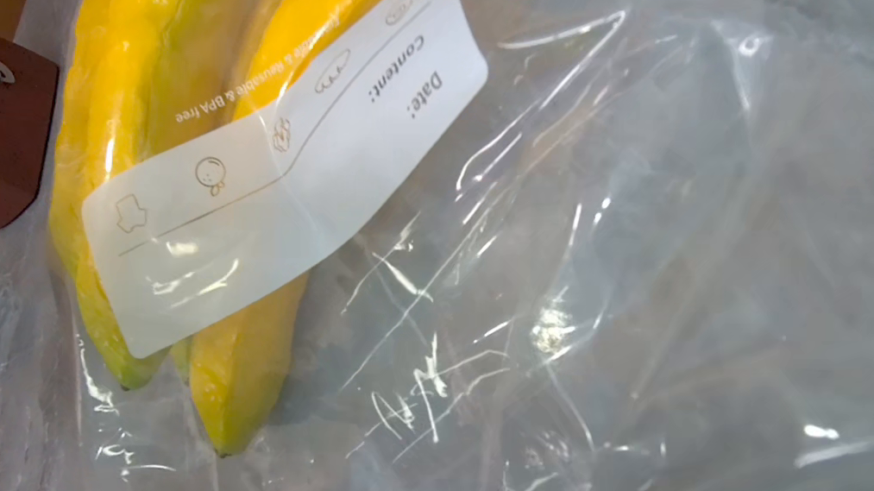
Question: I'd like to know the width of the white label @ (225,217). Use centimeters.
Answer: 4.5 centimeters.

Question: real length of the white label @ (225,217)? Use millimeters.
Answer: 118 millimeters.

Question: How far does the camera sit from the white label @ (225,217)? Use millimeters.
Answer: 162 millimeters.

